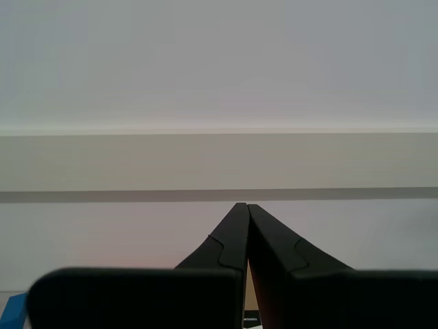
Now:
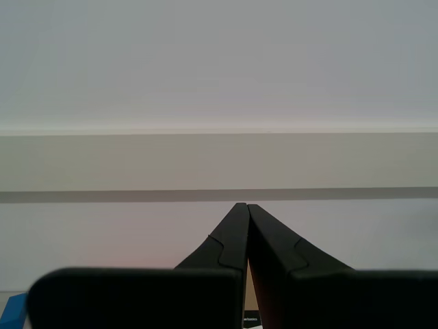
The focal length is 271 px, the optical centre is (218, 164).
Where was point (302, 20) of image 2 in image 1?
[283, 34]
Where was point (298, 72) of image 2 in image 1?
[286, 85]
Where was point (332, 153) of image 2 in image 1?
[332, 159]
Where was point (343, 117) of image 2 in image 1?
[338, 122]
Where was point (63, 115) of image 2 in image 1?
[75, 149]
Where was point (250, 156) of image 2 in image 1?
[251, 170]
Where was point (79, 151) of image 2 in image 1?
[93, 181]
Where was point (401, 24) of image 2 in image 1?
[382, 25]
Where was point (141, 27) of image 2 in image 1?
[134, 61]
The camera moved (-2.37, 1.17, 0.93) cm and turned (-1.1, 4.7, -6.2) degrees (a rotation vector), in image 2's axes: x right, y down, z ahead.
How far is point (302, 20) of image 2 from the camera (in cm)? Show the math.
In image 1: (283, 34)
Lens distortion: small
Corrected for the turn = (283, 34) rotated by (1.1, -4.7, 6.2) degrees = (274, 37)
Parallax in x = 274 − 302 = -28 px
Pixels from centre = 274 − 218 = 56 px
Depth = (focal length × move right − pixels from centre × move ahead) ÷ parallax = (271 × (-2.37) − 56 × 0.93) ÷ (-28) = (-642.27 − 52.08) ÷ (-28) = -694.35 ÷ (-28) = 24.8 cm
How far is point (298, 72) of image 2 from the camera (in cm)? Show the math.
In image 1: (286, 85)
Lens distortion: small
Corrected for the turn = (286, 85) rotated by (1.1, -4.7, 6.2) degrees = (271, 87)
Parallax in x = 271 − 298 = -27 px
Pixels from centre = 271 − 218 = 53 px
Depth = (focal length × move right − pixels from centre × move ahead) ÷ parallax = (271 × (-2.37) − 53 × 0.93) ÷ (-27) = (-642.27 − 49.29) ÷ (-27) = -691.56 ÷ (-27) = 25.6 cm
